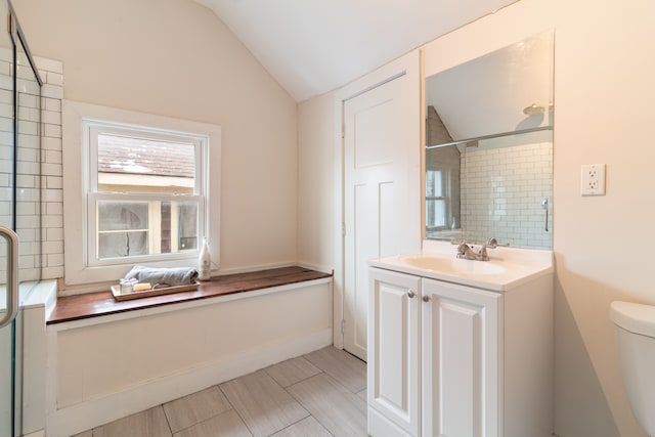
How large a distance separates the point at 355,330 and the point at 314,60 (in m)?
2.09

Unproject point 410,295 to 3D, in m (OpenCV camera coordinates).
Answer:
(0.36, 0.34, 1.34)

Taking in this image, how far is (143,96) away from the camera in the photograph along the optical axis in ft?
6.97

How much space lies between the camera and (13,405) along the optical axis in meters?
1.33

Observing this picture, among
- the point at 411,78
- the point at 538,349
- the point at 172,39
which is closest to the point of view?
the point at 538,349

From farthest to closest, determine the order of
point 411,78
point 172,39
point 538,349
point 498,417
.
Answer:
point 172,39, point 411,78, point 538,349, point 498,417

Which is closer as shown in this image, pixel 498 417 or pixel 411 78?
pixel 498 417

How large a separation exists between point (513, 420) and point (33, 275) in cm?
239

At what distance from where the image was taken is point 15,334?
4.39 ft

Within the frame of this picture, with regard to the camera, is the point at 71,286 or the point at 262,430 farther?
the point at 71,286

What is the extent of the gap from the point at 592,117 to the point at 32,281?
112 inches

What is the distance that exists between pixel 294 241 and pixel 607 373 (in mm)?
2269

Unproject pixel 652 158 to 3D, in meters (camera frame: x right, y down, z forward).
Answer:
(1.22, -0.23, 1.15)

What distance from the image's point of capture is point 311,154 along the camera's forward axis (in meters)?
2.76

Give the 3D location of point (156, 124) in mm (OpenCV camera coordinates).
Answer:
(-1207, -663, 2154)

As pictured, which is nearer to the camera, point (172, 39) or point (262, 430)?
point (262, 430)

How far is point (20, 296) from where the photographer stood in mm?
1433

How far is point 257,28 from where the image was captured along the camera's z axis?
236 centimetres

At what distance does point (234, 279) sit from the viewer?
2.34 m

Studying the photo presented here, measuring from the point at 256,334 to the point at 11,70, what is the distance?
6.28ft

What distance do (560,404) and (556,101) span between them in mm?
1377

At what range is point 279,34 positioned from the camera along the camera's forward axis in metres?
2.31

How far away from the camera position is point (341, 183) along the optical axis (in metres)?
2.44
